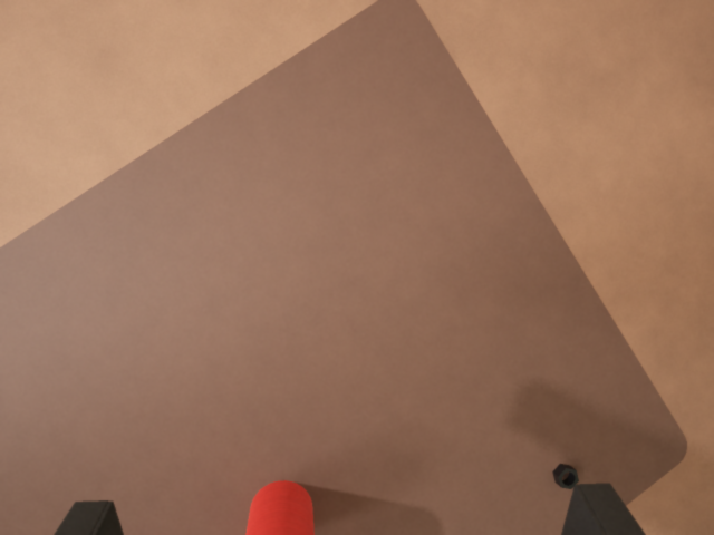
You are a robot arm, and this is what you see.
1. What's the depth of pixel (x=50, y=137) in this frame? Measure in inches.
9.7 inches
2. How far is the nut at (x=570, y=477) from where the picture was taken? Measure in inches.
11.6 inches
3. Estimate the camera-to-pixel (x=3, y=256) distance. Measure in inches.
9.7 inches
